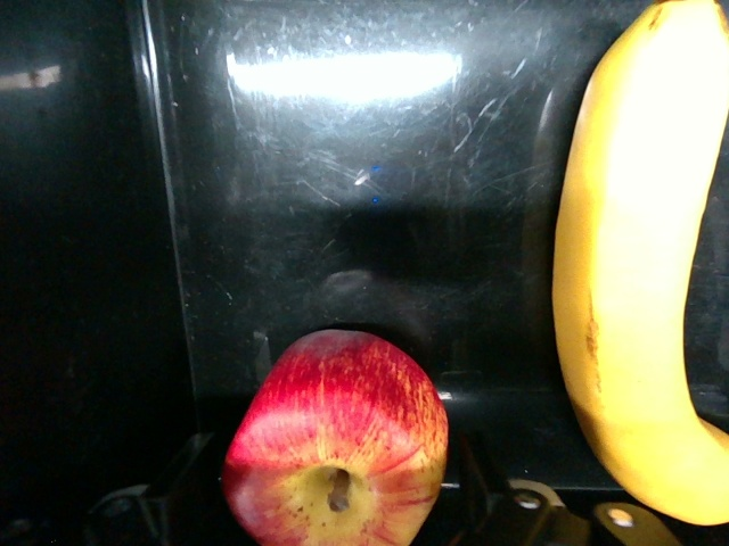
Which one is less deep in the scene, pixel <236, 141> or pixel <283, 428>?
Options: pixel <236, 141> | pixel <283, 428>
pixel <283, 428>
How far back from the lens is pixel <168, 29>?
Options: 55.4cm | 7.6cm | 14.8cm | 28.6cm
14.8cm
depth of pixel <572, 284>
Options: 13.9cm | 22.9cm | 62.8cm | 38.0cm
13.9cm
If you measured from the camera, how much farther would pixel <467, 138> be than pixel <52, 440>?
Options: 4.3cm | 24.1cm | 13.6cm | 7.6cm
4.3cm
